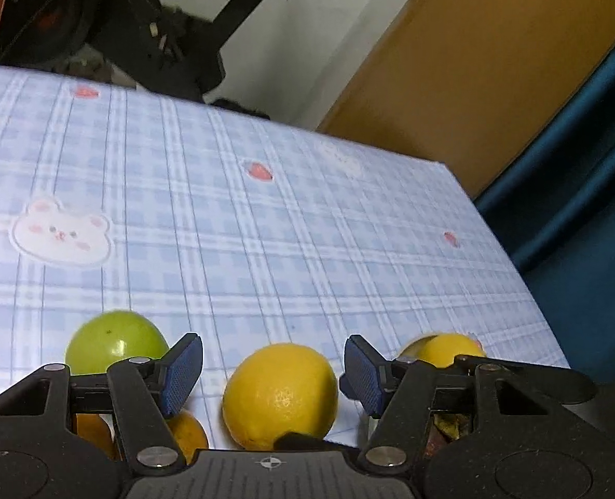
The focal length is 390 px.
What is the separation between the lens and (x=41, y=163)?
0.199 meters

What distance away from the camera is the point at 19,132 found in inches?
7.91

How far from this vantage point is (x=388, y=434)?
6.7 cm

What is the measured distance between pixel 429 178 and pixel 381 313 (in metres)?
0.307

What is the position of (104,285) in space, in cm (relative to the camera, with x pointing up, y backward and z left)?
(-1.9, -18.0, 10.5)

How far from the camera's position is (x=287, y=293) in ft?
0.814

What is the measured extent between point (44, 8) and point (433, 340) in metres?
1.076

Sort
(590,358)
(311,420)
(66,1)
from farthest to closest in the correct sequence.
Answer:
(66,1)
(590,358)
(311,420)

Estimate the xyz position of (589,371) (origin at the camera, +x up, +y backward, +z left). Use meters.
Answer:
(-0.188, -0.462, -0.445)

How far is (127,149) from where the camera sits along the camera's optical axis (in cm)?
24.9

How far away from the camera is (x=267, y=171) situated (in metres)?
0.320

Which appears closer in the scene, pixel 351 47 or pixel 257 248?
pixel 257 248

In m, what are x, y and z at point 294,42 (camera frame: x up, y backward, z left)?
(0.599, -1.003, 0.027)

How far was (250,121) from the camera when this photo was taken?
1.211ft

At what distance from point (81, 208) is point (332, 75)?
101.8 cm

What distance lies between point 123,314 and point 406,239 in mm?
295

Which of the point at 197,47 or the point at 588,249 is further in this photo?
the point at 197,47

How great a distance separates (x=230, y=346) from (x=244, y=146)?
0.193 metres

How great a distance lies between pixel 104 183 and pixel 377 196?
0.271m

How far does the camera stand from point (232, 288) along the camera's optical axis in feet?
0.742

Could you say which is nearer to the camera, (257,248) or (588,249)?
(257,248)

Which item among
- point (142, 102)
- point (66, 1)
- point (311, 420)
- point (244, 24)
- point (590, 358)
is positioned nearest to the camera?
point (311, 420)

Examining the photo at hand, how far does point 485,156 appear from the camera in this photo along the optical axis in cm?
59.6
